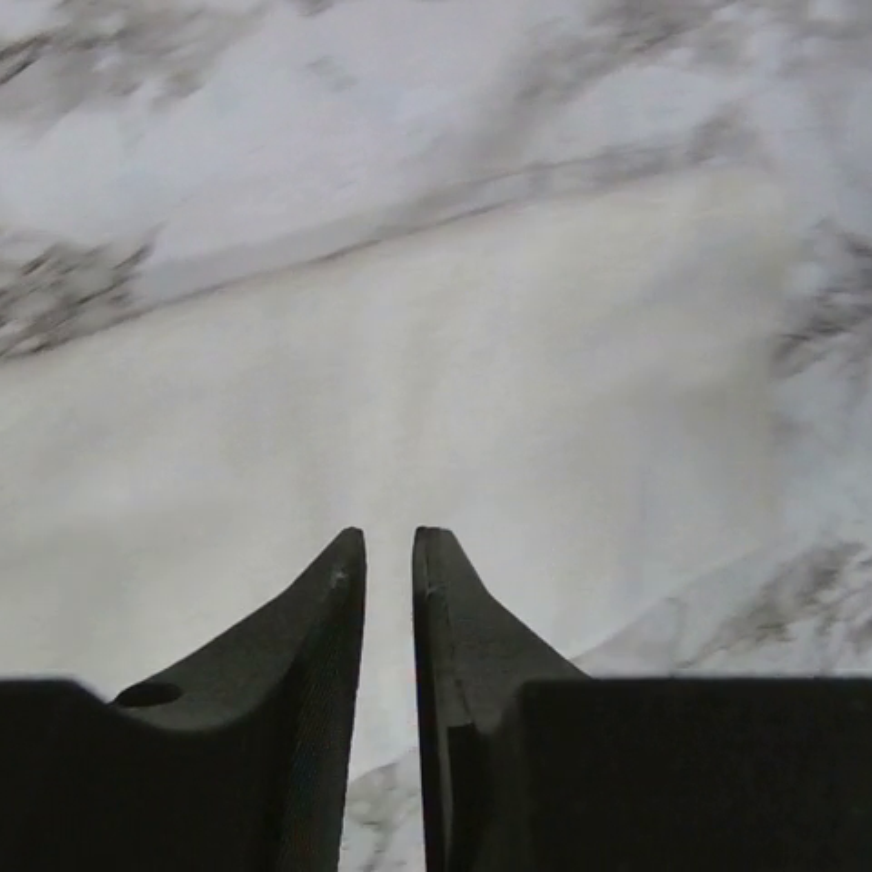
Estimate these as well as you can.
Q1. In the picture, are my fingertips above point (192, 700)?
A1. yes

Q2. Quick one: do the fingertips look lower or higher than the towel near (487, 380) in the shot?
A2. lower

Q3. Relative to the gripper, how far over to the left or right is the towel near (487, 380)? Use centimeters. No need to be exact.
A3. right by 3 centimeters

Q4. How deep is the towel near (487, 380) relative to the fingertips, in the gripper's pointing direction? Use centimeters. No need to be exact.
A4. about 11 centimeters

